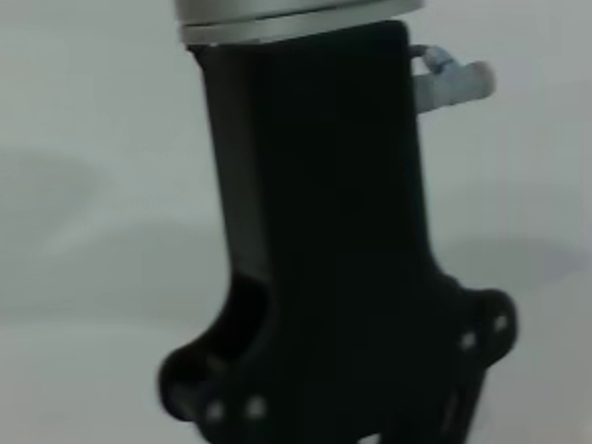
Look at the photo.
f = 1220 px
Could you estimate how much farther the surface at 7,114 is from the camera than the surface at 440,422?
27.5 cm
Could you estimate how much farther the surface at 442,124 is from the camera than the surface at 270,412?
28.6 cm
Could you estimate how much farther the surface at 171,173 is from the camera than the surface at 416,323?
24.5 cm
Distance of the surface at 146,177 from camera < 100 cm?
Yes
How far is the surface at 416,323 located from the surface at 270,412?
4.0 cm
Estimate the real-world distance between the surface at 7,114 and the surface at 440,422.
33.8 cm
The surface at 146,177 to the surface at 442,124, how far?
13.8 cm
